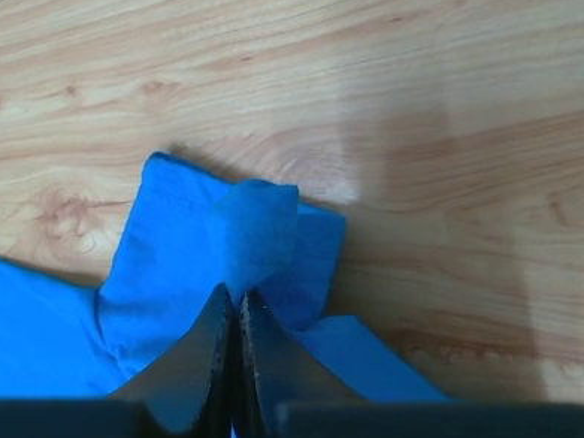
<question>Work out how far the spot at 460,26 is from the camera's viewpoint. Reply in plain English.</question>
<answer>About 6.3 inches from the camera.</answer>
<question>Find the distance between the spot at 472,105 and the camera. Reply in plain English.</question>
<answer>I'd say 6.4 inches.</answer>
<question>Does the spot at 417,99 appear closer to the camera than the spot at 156,190 in this picture?</question>
<answer>yep</answer>
<question>I want to know how far the spot at 418,175 is from the camera. Reply in plain English.</question>
<answer>The depth is 6.9 inches.</answer>
